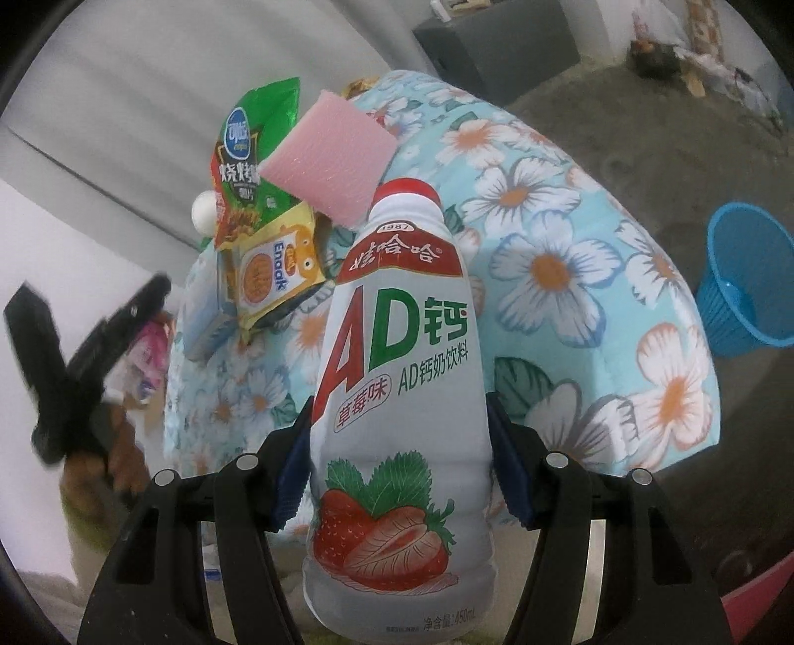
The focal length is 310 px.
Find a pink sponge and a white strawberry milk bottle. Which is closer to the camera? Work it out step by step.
Pink sponge: at (332, 162), depth ≈ 17.4 cm
White strawberry milk bottle: at (398, 565), depth ≈ 6.6 cm
Comparison: 6.6 < 17.4
Closer to the camera: white strawberry milk bottle
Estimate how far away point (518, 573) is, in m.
0.111
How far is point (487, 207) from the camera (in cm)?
19.4
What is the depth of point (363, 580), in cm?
6.5
